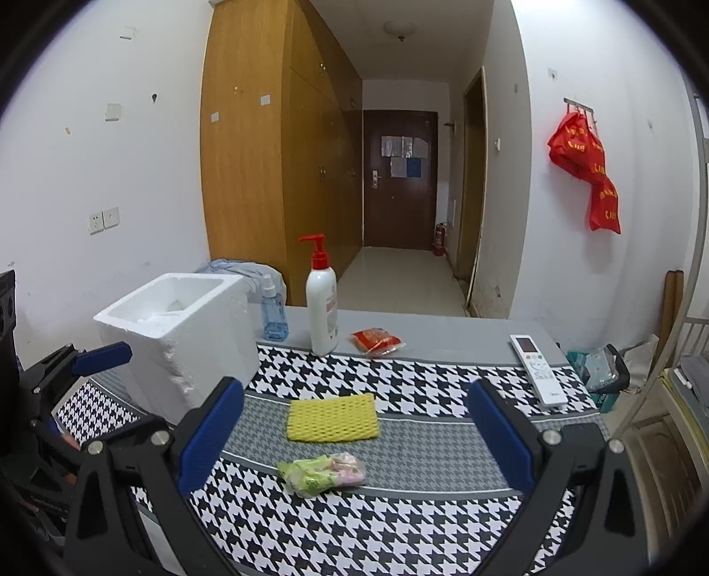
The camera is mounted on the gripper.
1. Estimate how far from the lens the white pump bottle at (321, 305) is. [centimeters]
42.0 centimeters.
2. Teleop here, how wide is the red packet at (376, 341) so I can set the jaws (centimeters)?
7.2 centimeters.
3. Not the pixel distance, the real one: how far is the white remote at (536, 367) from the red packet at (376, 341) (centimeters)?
28.1 centimeters.
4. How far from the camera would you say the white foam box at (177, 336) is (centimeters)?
23.8 centimeters.
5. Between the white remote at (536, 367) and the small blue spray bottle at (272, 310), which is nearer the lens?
The white remote.
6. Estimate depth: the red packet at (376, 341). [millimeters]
455 millimeters.
